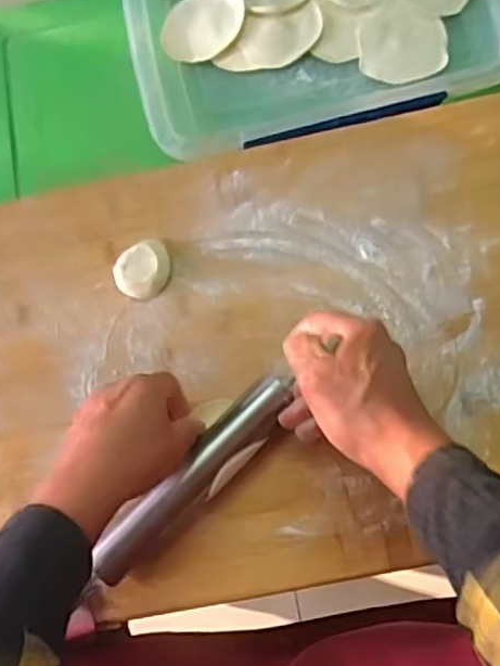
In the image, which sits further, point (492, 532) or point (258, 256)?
point (258, 256)

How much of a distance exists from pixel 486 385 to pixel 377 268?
5.23 inches

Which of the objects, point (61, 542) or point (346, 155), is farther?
point (346, 155)

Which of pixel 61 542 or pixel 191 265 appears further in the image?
pixel 191 265

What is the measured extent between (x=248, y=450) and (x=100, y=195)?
27.9 cm

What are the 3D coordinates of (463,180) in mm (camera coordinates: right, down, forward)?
(183, -129, 605)

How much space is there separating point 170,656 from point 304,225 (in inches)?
15.36

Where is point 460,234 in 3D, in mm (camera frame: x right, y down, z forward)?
(178, -82, 594)

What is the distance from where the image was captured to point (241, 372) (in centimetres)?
57.8

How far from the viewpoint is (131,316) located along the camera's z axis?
1.976 feet

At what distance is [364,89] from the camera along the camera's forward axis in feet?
2.211

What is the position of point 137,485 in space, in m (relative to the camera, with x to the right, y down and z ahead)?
(-0.074, 0.100, 0.443)

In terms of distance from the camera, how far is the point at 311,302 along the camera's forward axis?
0.592 metres

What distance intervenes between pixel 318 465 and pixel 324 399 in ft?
0.447

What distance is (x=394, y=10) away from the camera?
2.245ft

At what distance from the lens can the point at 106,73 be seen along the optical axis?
707 millimetres

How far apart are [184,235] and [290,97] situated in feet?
0.582

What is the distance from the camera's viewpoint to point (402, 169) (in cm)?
61.4

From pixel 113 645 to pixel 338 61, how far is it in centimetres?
57.0

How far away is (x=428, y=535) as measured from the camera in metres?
0.388

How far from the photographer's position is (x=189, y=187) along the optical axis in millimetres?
640
